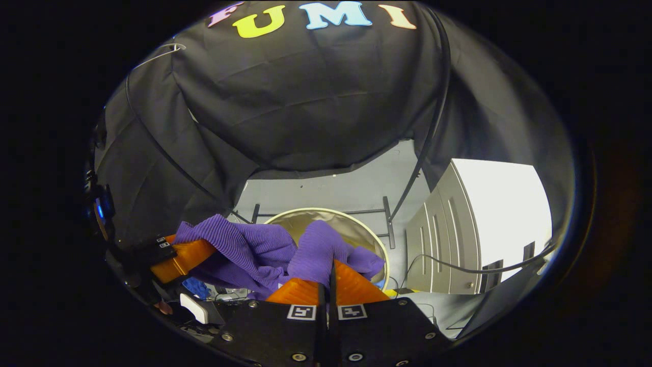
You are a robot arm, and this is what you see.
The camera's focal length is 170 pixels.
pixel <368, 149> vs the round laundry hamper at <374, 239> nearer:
The round laundry hamper at <374, 239>.
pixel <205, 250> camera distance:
11.3 cm.
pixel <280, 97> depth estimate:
75.9 cm.
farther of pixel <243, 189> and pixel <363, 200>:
Pixel <243, 189>.
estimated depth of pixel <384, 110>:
84.4 cm.
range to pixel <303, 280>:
10.2 cm.
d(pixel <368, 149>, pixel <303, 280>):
103.9 cm.
